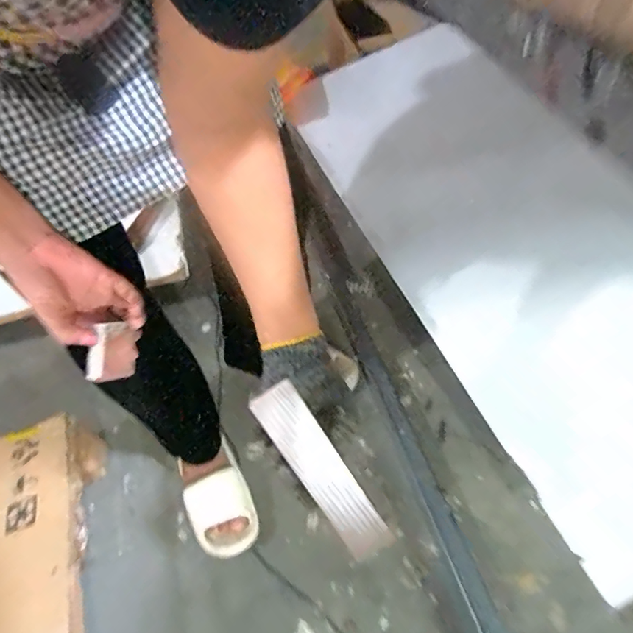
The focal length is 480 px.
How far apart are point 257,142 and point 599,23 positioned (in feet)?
0.773

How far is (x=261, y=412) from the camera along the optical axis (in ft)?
1.339

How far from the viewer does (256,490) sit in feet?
2.967

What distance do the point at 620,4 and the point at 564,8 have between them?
3.6 cm

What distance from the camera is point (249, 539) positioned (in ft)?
2.745

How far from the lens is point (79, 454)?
88.0 centimetres

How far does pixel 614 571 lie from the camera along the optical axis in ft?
2.199

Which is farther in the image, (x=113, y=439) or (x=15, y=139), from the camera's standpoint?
(x=113, y=439)

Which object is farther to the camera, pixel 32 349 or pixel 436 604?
pixel 32 349

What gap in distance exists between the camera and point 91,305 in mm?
499

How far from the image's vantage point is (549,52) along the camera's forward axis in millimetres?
243

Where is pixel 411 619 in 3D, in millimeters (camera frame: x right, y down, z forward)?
(152, 483, 774)

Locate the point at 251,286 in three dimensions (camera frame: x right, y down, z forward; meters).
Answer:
(-0.062, -0.028, 0.463)

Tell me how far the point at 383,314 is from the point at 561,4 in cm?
91.6

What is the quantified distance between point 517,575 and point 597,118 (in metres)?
0.786

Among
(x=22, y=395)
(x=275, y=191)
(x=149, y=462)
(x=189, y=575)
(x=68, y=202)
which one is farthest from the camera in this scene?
(x=22, y=395)

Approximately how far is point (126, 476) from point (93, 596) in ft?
0.683

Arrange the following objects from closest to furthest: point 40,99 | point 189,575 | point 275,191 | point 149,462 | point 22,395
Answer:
point 275,191 < point 40,99 < point 189,575 < point 149,462 < point 22,395

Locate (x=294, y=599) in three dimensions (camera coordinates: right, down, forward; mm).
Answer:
(-36, 473, 810)

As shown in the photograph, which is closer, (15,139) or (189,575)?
(15,139)

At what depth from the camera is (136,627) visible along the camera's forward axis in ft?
2.717

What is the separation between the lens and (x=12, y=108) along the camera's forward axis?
17.69 inches

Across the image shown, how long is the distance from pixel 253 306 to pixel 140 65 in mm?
268
